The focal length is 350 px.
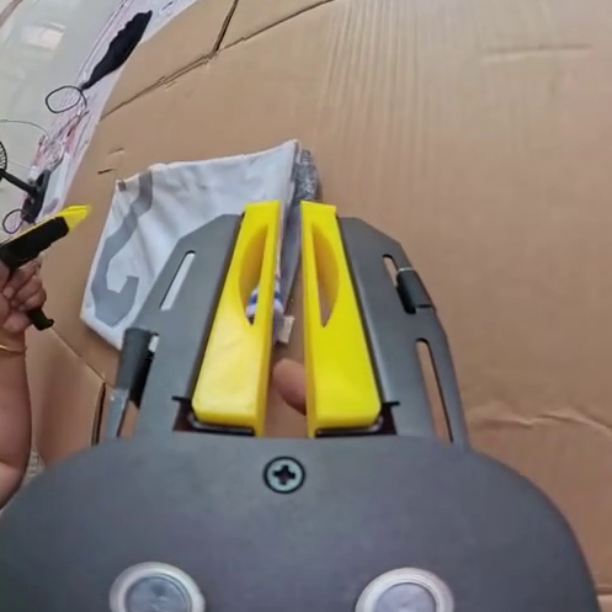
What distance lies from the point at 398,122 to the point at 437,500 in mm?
279

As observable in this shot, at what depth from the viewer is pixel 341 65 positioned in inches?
11.85

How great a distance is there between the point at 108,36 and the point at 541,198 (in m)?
1.847

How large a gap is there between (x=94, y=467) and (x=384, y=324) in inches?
2.59

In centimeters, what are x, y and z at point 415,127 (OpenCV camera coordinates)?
(9.2, -13.9, 24.5)

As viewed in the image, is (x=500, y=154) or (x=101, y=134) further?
(x=101, y=134)

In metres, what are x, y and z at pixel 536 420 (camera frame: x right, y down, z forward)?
(0.131, 0.073, 0.176)

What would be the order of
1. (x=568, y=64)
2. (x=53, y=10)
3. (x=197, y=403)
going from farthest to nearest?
(x=53, y=10), (x=568, y=64), (x=197, y=403)

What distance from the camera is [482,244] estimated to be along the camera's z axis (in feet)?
0.684

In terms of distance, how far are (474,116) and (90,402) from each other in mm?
589

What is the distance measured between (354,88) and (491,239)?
0.202 metres

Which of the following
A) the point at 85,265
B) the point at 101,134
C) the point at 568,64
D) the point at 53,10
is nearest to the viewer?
the point at 568,64

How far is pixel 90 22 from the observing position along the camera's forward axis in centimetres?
114.0

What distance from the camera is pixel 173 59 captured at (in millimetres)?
579

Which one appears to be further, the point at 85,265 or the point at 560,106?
the point at 85,265

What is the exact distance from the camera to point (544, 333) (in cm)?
18.1

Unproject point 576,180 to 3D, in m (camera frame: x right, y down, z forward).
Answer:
(0.176, -0.067, 0.174)

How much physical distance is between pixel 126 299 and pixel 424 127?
1.299 feet

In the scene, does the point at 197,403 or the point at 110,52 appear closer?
the point at 197,403

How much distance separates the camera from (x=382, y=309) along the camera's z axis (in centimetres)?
8.4

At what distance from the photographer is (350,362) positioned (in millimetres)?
75

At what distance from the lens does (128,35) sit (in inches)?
35.27

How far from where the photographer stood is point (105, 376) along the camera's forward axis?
17.53 inches
